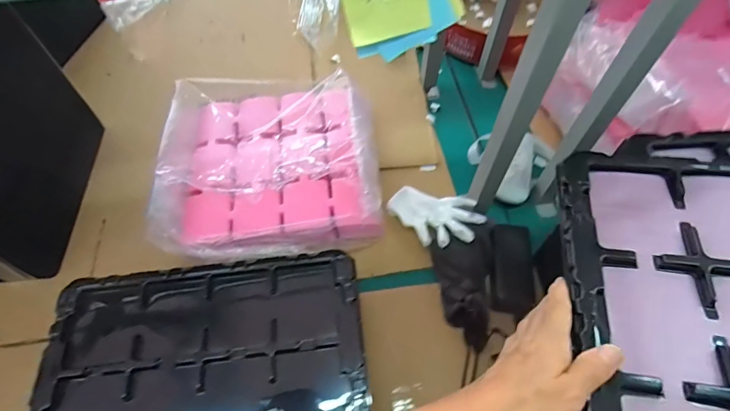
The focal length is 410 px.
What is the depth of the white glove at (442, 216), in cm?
65.8
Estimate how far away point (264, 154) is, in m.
0.62
